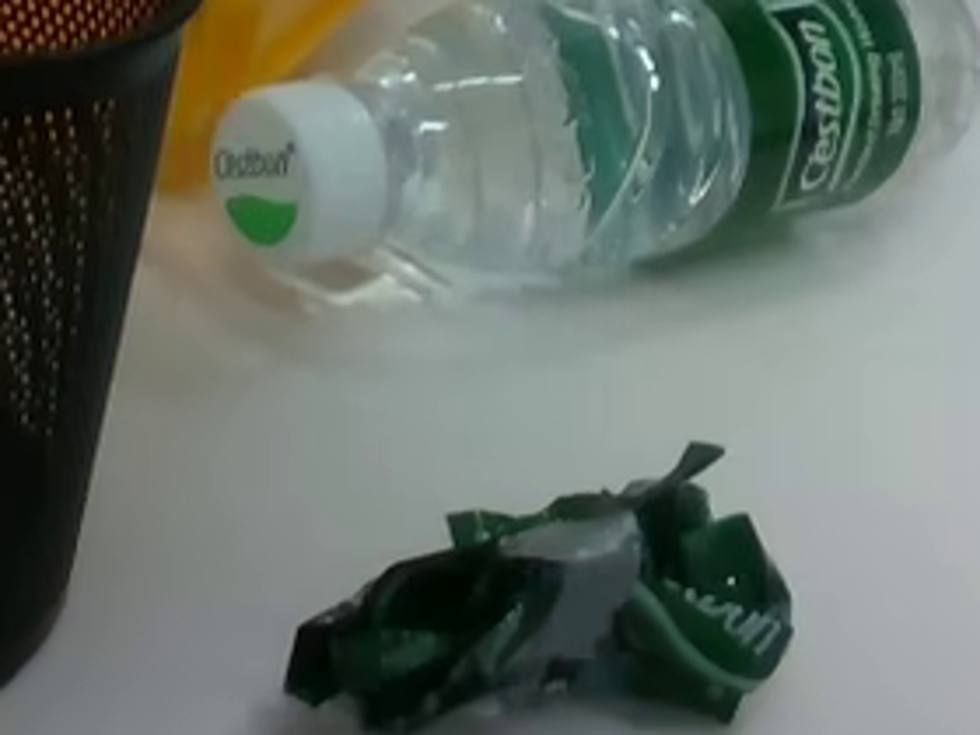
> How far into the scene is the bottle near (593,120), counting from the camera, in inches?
15.5 inches
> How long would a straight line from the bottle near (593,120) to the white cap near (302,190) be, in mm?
63 millimeters
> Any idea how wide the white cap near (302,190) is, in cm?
3.2 centimeters
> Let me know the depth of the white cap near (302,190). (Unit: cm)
36.4 centimeters
